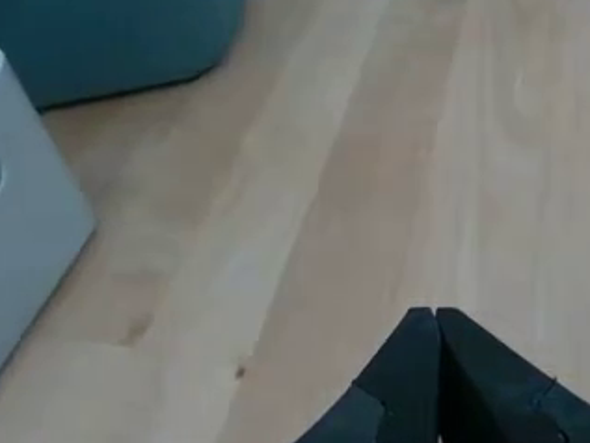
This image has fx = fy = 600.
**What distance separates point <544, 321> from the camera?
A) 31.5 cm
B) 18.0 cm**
B

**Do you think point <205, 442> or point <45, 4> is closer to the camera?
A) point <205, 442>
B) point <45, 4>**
A

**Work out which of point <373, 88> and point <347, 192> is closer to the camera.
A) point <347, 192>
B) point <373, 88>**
A

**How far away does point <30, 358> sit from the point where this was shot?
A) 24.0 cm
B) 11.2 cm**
A

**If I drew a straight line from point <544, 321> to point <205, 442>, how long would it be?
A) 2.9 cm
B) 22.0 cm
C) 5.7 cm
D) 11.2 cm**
D

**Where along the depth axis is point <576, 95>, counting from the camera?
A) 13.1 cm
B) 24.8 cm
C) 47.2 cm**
B

